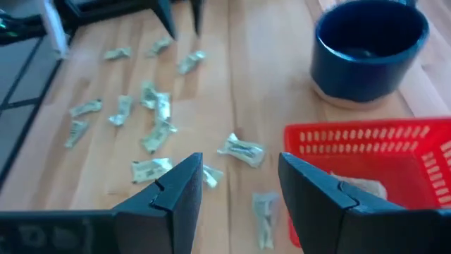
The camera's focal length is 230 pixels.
Q1. Please report the distance between the fingertips and the dark blue mug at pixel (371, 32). Tell me briefly.
A1. Estimated at 28 centimetres.

Q2. Depth reading at the red basket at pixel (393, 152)? Answer in a sentence.
A2. It's roughly 24 centimetres from the lens.

Q3. Horizontal alignment with the red basket requires moving which way, left or right? Tell me briefly.
A3. Should be right.

